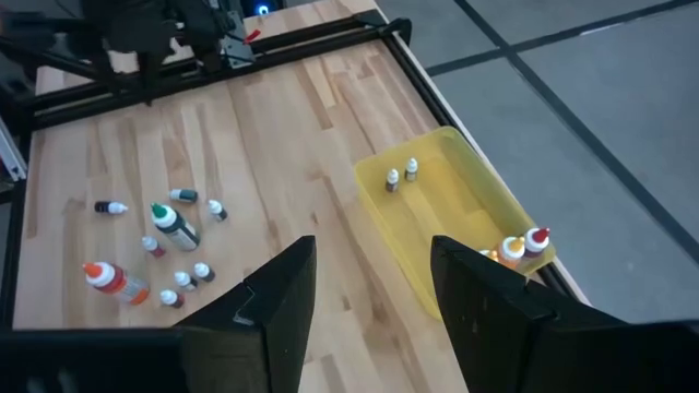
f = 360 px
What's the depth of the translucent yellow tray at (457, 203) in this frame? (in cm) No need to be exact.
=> 58 cm
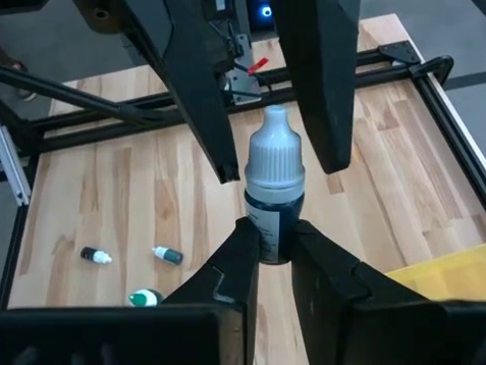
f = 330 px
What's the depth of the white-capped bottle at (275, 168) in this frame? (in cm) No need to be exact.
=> 9 cm
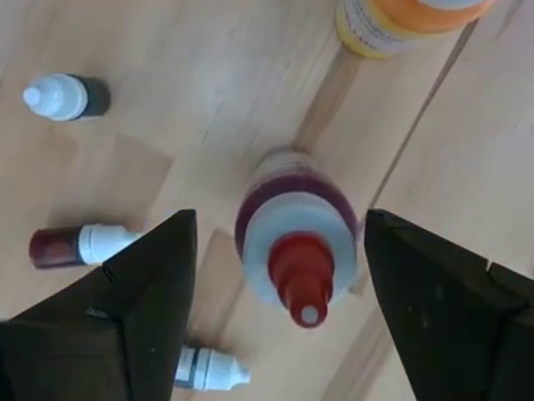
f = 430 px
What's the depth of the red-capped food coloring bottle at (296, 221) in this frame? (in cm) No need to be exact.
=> 10 cm
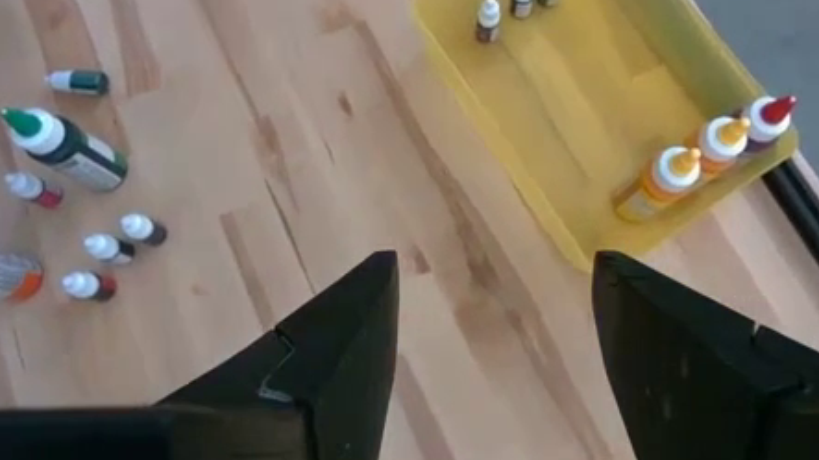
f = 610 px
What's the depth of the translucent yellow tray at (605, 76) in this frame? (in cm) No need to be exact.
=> 51 cm
